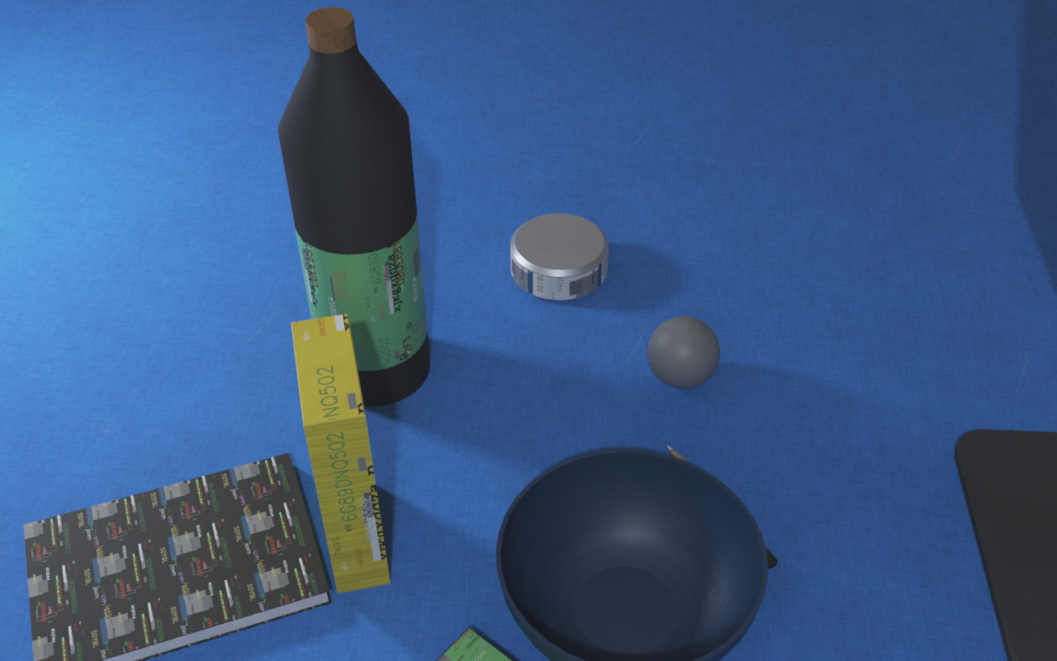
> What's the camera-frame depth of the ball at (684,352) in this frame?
896 millimetres
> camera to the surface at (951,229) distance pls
1078 millimetres
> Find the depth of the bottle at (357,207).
788 millimetres
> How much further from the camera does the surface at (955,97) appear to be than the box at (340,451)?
535 millimetres
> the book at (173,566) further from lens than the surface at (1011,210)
no
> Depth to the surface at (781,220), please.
1089 millimetres
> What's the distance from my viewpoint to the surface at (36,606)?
774 millimetres
